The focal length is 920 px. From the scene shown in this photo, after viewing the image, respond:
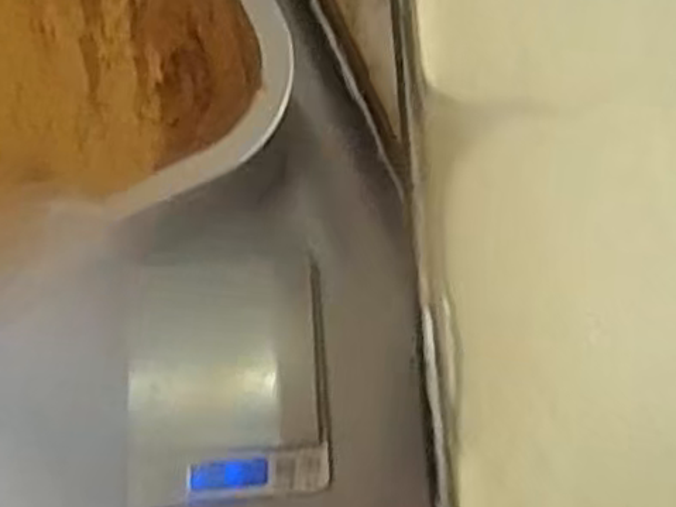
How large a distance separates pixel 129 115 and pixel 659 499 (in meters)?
0.31

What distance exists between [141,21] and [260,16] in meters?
0.10

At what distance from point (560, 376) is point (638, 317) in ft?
0.14

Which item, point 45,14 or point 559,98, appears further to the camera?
point 45,14

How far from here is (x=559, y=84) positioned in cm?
41.7

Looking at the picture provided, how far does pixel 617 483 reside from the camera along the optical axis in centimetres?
39.3

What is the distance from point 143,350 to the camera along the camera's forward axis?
50.0cm

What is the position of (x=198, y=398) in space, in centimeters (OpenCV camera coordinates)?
(-7.3, 7.6, 49.5)

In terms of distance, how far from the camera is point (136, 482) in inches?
19.60

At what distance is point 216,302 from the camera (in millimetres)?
497

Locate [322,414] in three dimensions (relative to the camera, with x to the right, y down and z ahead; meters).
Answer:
(-0.008, 0.085, 0.494)

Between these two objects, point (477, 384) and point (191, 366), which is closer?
point (477, 384)

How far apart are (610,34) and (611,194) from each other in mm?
76

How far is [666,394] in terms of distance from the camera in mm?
401

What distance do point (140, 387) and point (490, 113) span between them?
0.23 m

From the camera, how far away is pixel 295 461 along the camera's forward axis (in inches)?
19.42

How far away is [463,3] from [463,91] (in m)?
0.04

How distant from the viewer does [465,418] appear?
0.40m

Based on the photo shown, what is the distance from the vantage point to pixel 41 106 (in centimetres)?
47.2

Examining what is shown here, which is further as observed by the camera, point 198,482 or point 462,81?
point 198,482

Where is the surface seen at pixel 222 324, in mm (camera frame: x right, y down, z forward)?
(-61, 37, 497)
